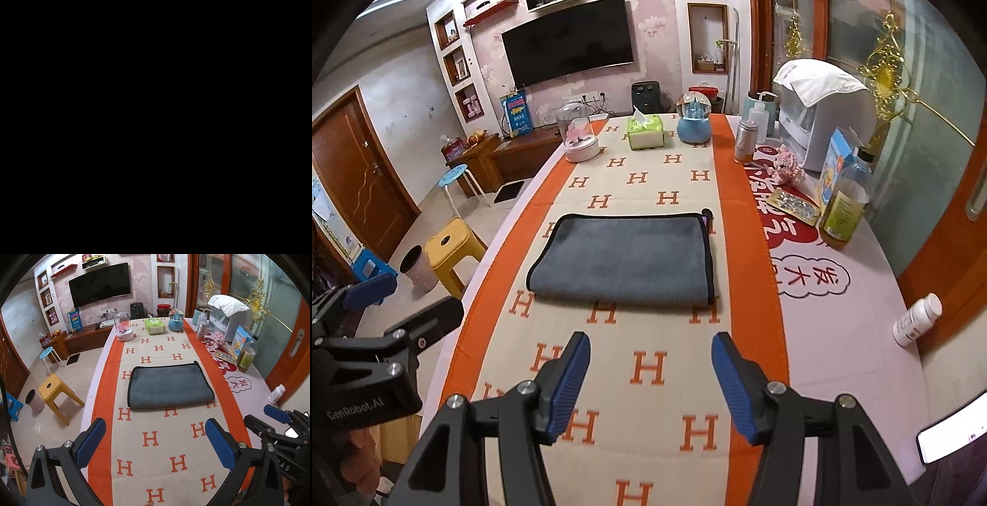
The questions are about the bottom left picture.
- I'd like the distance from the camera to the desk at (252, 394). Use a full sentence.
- The camera is separated from the desk at (252, 394) by 40.1 centimeters.
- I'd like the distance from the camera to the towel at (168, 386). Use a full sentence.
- The camera is separated from the towel at (168, 386) by 42.6 centimeters.
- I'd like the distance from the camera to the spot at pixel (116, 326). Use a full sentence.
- The camera is separated from the spot at pixel (116, 326) by 59.8 centimeters.
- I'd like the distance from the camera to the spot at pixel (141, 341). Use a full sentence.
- The camera is separated from the spot at pixel (141, 341) by 64.8 centimeters.
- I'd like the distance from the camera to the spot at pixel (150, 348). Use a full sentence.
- The camera is separated from the spot at pixel (150, 348) by 59.9 centimeters.
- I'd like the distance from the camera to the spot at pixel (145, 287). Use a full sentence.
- The camera is separated from the spot at pixel (145, 287) by 152.6 centimeters.
